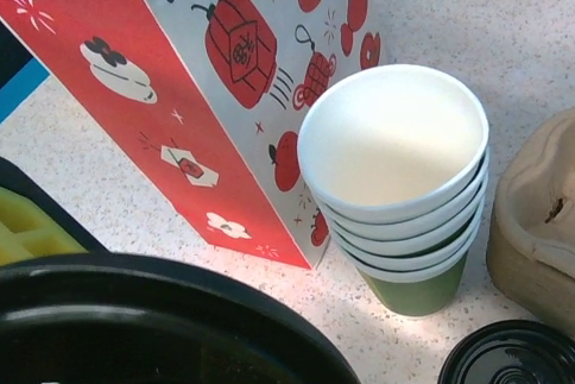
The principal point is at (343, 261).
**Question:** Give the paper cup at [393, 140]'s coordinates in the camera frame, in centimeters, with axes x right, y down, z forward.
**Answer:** (2.5, -6.0, 23.3)

